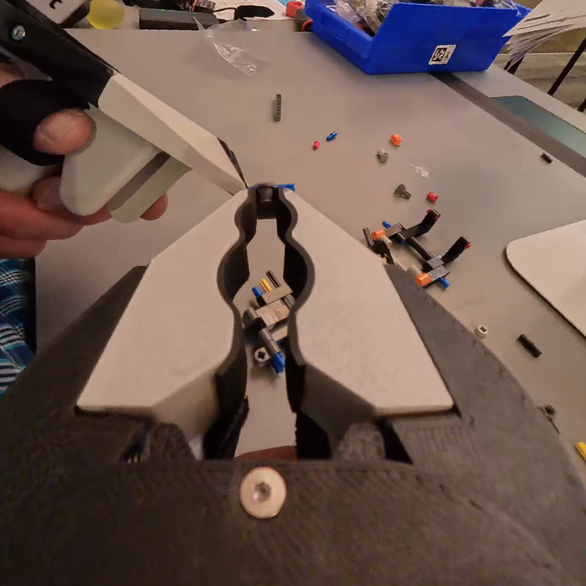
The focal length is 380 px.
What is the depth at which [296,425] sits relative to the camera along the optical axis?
0.224 meters

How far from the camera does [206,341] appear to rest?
0.250ft

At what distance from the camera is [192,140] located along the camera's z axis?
13.6 centimetres

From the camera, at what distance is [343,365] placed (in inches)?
2.93

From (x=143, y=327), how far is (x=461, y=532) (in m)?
0.060

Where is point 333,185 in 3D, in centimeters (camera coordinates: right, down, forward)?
(3.7, -10.7, 36.0)

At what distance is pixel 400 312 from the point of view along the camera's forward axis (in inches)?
3.35

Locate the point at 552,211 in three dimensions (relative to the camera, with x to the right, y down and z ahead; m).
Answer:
(0.263, -0.088, 0.402)

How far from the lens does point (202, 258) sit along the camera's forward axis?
0.310ft

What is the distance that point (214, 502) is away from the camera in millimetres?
53

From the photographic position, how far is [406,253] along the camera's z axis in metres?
0.322

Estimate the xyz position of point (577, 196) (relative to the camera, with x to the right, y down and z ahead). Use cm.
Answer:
(30.8, -11.1, 42.8)

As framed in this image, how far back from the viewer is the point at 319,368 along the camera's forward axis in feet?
0.242
